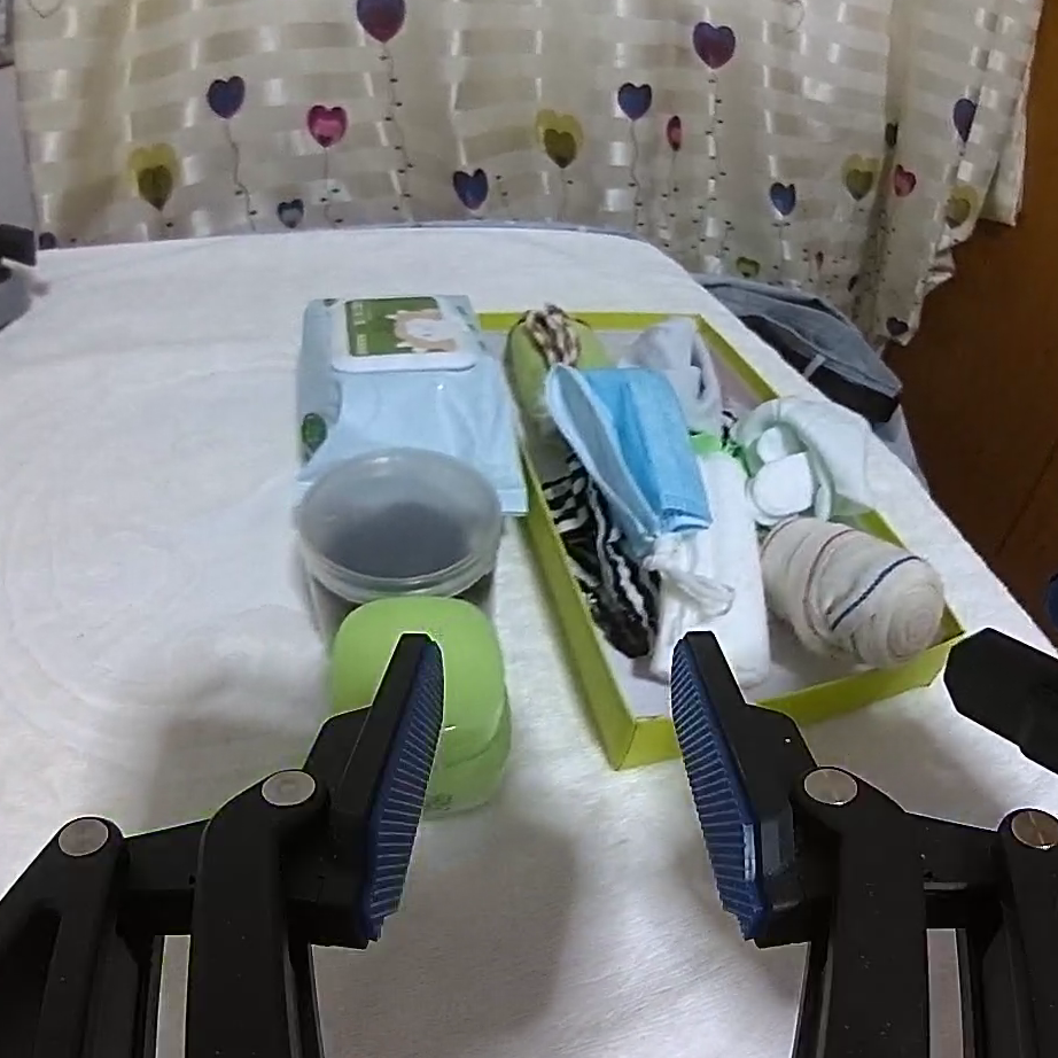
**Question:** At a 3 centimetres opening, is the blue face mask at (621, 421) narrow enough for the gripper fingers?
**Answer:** No

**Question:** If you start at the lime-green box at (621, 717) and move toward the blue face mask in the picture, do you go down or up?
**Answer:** Up

